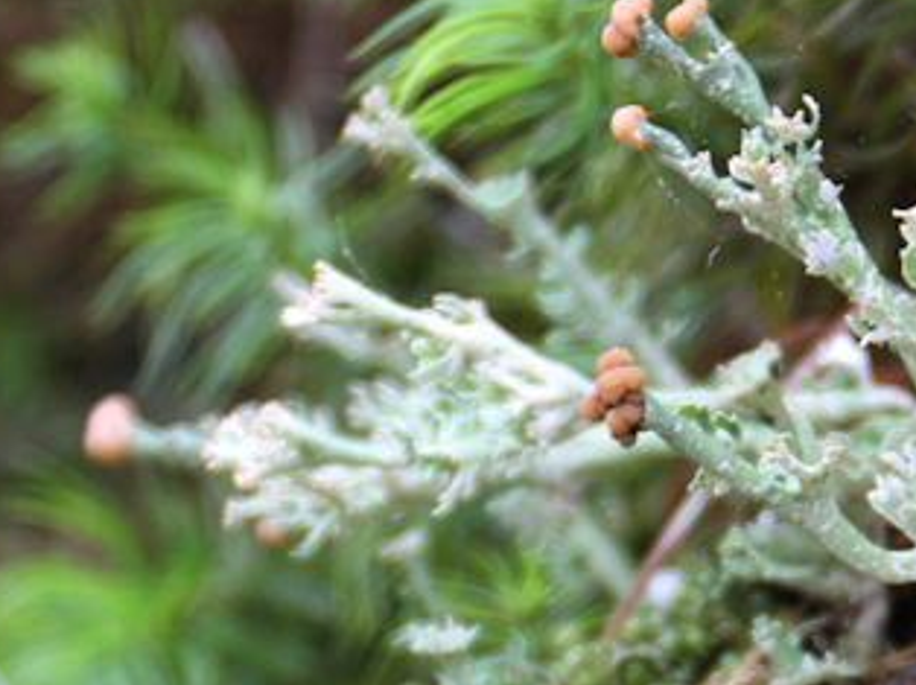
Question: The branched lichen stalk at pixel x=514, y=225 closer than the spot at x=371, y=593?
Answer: yes

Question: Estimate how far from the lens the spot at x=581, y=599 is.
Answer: 5 inches

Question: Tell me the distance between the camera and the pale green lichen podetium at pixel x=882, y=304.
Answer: 4 inches

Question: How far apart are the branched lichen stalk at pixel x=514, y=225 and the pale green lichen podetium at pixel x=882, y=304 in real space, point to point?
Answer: 1 inch

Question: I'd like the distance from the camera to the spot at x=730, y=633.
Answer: 4 inches

